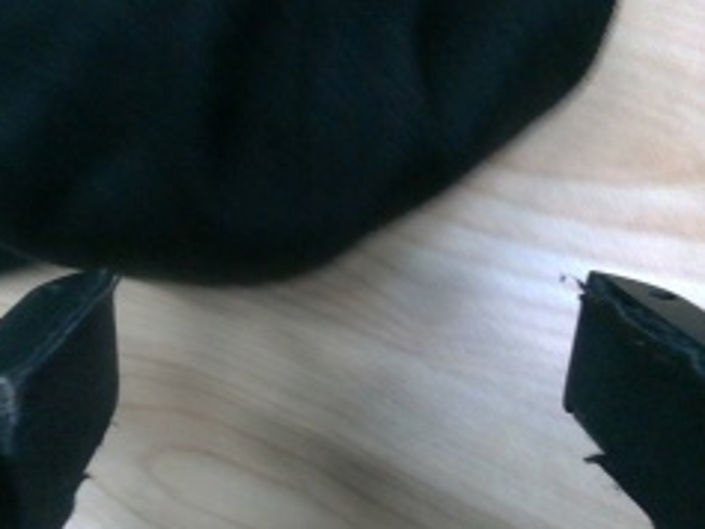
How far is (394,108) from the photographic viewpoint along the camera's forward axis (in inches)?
4.50

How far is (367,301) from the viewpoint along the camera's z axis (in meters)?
0.17

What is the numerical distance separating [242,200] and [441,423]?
0.08 m

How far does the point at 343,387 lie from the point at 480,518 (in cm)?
4.4

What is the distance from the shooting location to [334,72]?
0.367ft

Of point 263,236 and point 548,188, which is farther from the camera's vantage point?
point 548,188

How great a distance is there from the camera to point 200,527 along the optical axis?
0.14 metres

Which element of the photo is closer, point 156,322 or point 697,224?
point 156,322

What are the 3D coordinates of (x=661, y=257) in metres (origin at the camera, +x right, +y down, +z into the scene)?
(0.084, -0.002, 0.187)

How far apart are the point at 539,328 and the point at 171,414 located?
9.7 cm

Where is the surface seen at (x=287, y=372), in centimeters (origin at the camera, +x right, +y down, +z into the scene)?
(-1.7, 2.7, 16.0)

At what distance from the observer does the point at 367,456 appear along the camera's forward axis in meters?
0.16

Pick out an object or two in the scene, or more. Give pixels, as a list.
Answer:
- cap (141, 90)

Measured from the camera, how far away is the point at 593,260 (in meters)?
0.18

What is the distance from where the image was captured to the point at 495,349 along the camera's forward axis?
17.1cm

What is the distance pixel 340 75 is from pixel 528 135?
0.326 ft

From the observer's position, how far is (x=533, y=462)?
0.16 meters

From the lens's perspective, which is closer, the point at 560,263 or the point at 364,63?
the point at 364,63
